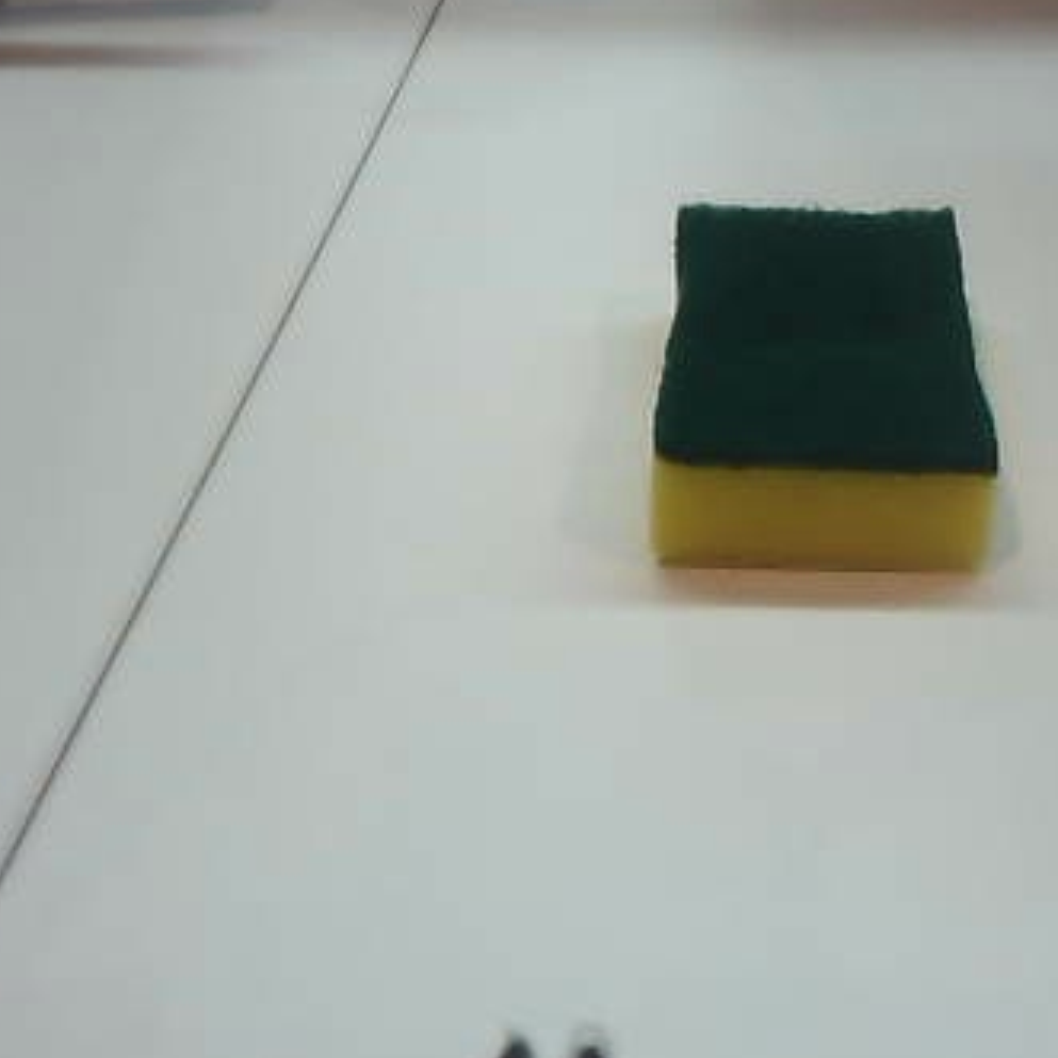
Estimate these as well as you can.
Would the sponge go between two walls 2 inches apart? (yes/no)

no

